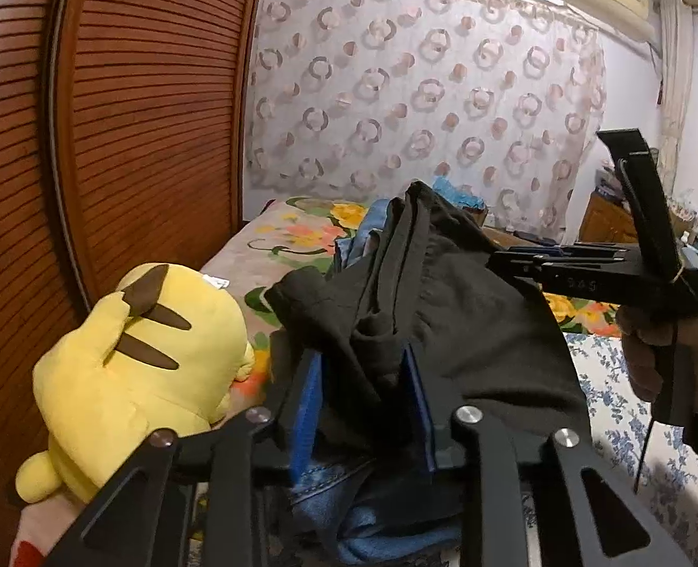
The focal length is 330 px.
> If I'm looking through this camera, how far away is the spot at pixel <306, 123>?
around 1795 millimeters
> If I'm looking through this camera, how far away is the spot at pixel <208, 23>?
around 587 millimeters
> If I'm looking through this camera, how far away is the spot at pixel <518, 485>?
around 50 millimeters
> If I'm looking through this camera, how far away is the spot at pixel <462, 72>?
around 1521 millimeters
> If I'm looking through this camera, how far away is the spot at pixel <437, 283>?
around 183 millimeters
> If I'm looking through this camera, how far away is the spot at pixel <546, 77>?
around 1413 millimeters
